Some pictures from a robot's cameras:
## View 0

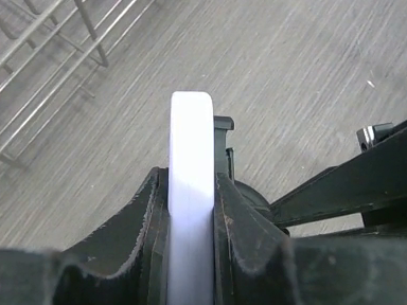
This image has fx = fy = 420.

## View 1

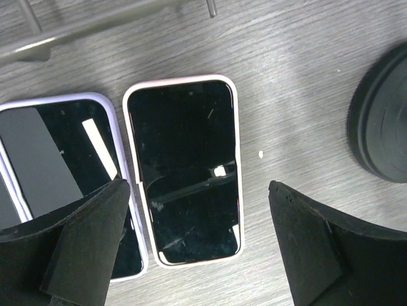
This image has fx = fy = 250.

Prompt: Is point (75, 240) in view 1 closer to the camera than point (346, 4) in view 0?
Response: Yes.

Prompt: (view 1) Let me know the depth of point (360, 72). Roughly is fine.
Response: About 181 mm.

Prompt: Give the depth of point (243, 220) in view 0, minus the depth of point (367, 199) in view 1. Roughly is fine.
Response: -126 mm.

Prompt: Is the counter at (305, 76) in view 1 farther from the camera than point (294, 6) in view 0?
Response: No.

